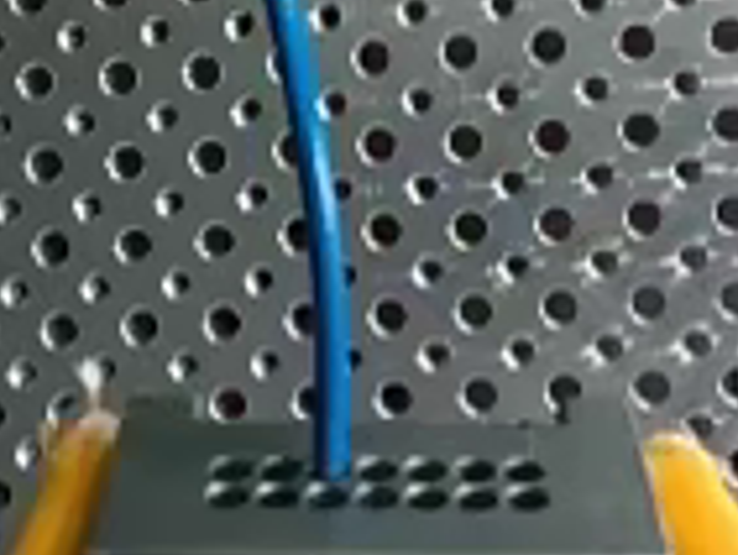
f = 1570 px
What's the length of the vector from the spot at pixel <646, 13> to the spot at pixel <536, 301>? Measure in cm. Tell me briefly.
Estimated: 7.0 centimeters.
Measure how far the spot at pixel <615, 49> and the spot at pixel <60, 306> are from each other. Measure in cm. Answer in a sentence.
It comes to 14.4 centimeters.
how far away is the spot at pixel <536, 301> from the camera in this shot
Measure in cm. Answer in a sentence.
I'd say 36.6 centimeters.
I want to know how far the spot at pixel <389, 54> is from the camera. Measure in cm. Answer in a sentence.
It's about 36.2 centimeters away.
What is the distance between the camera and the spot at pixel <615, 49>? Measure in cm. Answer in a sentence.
I'd estimate 35.5 centimeters.
